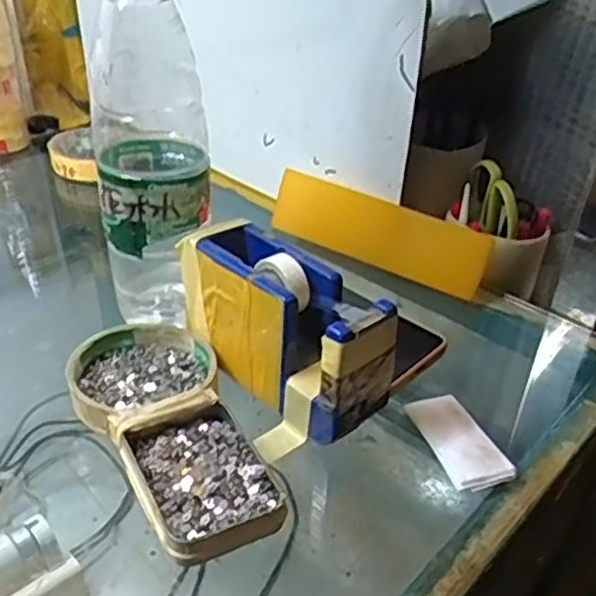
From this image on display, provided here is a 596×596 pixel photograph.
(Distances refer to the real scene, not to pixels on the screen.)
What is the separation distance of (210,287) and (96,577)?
0.248 meters

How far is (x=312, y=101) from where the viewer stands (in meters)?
0.586

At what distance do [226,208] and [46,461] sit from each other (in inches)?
10.78

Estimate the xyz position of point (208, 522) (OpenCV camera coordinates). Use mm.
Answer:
(-43, 108, 332)

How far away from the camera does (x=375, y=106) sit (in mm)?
542

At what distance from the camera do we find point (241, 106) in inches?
25.57

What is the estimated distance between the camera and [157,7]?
39.9cm

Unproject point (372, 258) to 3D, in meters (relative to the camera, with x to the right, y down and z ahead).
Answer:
(0.060, -0.030, 0.566)

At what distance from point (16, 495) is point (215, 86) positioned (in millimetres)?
393

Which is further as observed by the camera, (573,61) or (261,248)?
(573,61)

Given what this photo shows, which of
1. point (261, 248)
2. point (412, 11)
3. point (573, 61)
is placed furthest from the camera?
point (573, 61)

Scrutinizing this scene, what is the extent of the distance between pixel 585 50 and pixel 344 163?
197 millimetres

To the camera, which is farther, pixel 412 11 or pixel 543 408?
pixel 543 408

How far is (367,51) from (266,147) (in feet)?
0.496

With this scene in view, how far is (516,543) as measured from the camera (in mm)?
1122

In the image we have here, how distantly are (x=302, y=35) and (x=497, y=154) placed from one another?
19.3cm

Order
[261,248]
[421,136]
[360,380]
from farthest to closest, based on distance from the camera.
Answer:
1. [421,136]
2. [261,248]
3. [360,380]

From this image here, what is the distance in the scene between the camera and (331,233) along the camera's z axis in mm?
585

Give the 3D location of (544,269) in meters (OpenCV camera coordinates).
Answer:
(0.210, -0.023, 0.594)

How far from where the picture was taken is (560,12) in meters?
0.544

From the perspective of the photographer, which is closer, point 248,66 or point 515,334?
point 515,334

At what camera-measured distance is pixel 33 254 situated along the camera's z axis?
0.804 m

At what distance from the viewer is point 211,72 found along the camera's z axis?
0.657m
